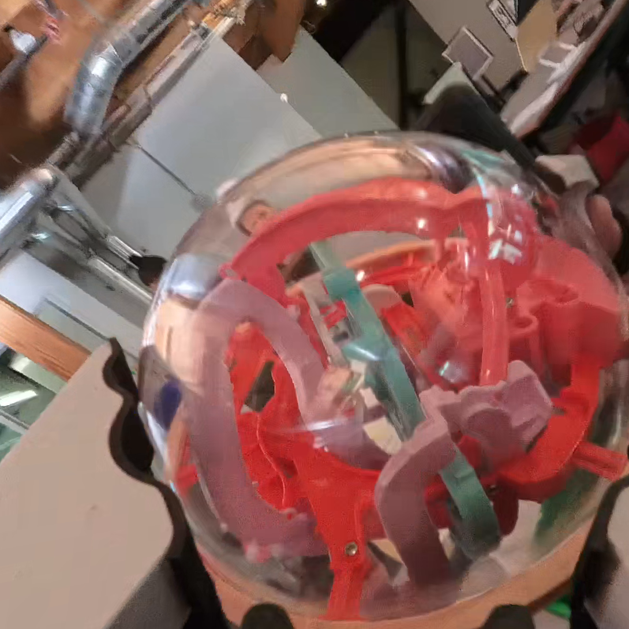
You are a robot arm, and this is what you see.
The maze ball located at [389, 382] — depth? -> 10.6 centimeters.
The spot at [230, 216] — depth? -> 14.0 centimeters.
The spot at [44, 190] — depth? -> 311.3 centimeters.
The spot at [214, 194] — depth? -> 501.3 centimeters.
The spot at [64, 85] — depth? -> 418.5 centimeters.
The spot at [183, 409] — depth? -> 12.3 centimeters.
